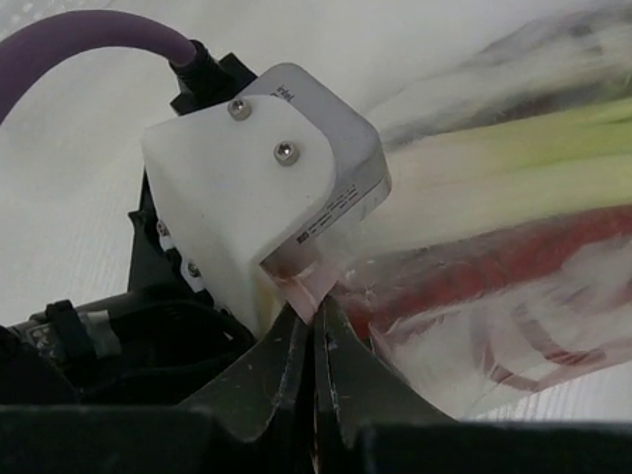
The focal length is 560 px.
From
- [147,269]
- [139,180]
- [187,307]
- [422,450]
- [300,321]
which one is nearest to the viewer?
[422,450]

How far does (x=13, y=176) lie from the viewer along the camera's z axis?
0.375 m

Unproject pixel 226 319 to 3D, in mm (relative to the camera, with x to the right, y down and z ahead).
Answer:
(-27, 25, 167)

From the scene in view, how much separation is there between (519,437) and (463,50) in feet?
1.135

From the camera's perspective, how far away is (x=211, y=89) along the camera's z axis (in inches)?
5.73

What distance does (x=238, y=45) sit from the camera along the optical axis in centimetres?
36.4

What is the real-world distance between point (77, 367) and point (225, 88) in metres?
0.087

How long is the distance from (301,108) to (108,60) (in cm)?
29.1

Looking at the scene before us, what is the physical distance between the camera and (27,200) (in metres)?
0.372

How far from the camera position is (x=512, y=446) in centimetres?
3.3

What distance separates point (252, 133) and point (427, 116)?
0.206 m

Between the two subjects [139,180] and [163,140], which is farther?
[139,180]

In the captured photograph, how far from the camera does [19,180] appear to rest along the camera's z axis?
14.73 inches

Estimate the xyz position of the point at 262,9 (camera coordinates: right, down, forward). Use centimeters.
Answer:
(-3.6, -15.1, 36.5)

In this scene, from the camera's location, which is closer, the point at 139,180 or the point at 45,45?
the point at 45,45

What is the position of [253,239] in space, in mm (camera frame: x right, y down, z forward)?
(-14, 1, 130)

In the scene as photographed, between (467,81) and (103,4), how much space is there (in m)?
0.245

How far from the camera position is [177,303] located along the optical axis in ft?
0.569

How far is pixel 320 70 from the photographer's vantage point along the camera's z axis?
355 mm

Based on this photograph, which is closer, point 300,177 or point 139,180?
point 300,177

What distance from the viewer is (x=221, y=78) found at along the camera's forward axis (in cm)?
14.6

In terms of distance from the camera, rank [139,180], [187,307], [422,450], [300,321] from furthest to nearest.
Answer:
1. [139,180]
2. [187,307]
3. [300,321]
4. [422,450]

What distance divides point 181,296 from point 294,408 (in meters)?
0.113
